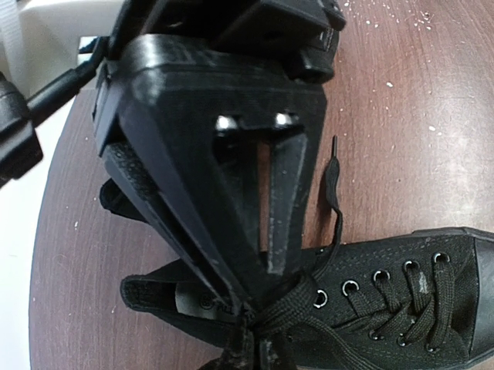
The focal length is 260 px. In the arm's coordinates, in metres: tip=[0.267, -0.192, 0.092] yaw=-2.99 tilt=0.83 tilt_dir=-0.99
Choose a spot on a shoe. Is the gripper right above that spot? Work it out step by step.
Shoe: at (404, 302)
Going straight down, the gripper lands at: (306, 303)
Error right in the picture ≈ 0.060 m
Error up in the picture ≈ 0.004 m
Picture right, in the arm's axes = (cos(yaw), sin(yaw)) = (cos(-2.99), sin(-2.99)) = (-0.989, -0.151)
Picture up, in the arm's axes = (-sin(yaw), cos(yaw)) = (0.151, -0.989)
Move = error right · picture right + error up · picture up = 0.060 · (-0.989, -0.151) + 0.004 · (0.151, -0.989) = (-0.059, -0.013) m
New position = tip + move = (0.267, -0.192) + (-0.059, -0.013) = (0.208, -0.205) m
Length of the move = √((-0.059)² + (-0.013)²) = 0.060 m
Lined up (within 0.02 m)? 0.060 ≥ 0.02, so no
